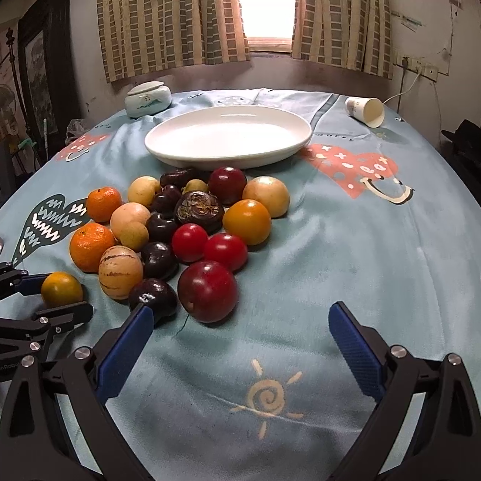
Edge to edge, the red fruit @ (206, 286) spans 4.0 centimetres.
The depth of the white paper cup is 38.6 centimetres.
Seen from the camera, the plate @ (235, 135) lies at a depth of 34.7 centimetres.
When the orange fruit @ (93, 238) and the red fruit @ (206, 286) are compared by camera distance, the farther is the orange fruit.
